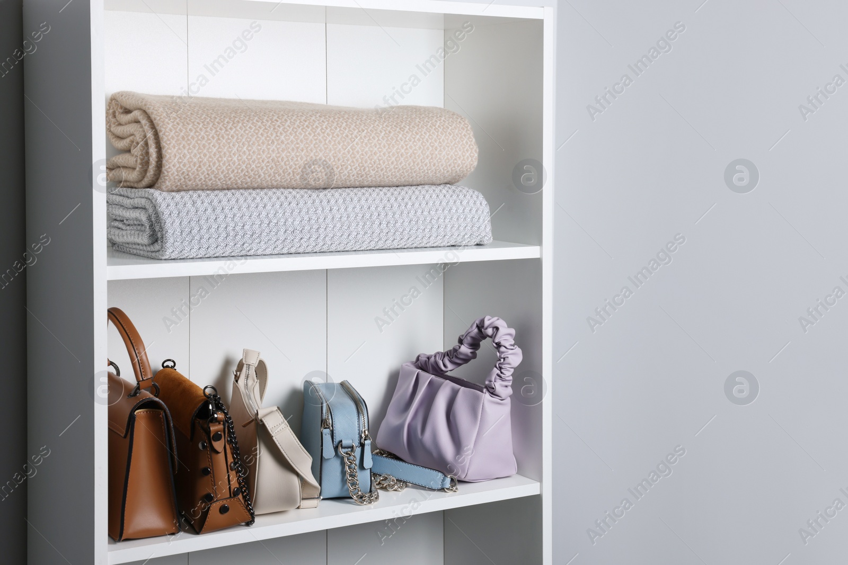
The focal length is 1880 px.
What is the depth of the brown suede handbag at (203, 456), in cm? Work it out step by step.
Opposite edges: (170, 358), (204, 533)
Physical size ~ 25.3 cm
Size in pixels = sqrt((204 - 170)**2 + (533 - 358)**2) = 178 px
Distance = focal length * physical size / size in pixels = 1880 * 25.3 / 178 = 267.2 cm
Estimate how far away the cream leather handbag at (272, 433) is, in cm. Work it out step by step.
Opposite edges: (247, 348), (288, 509)
Physical size ~ 24.2 cm
Size in pixels = sqrt((288 - 247)**2 + (509 - 348)**2) = 166 px
Distance = focal length * physical size / size in pixels = 1880 * 24.2 / 166 = 274.1 cm
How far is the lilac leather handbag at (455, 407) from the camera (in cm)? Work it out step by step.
Opposite edges: (480, 317), (480, 481)
Physical size ~ 25.0 cm
Size in pixels = 481 - 317 = 164 px
Distance = focal length * physical size / size in pixels = 1880 * 25.0 / 164 = 286.6 cm
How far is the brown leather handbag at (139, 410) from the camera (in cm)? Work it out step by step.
Opposite edges: (120, 309), (120, 540)
Physical size ~ 32.5 cm
Size in pixels = 540 - 309 = 231 px
Distance = focal length * physical size / size in pixels = 1880 * 32.5 / 231 = 264.5 cm
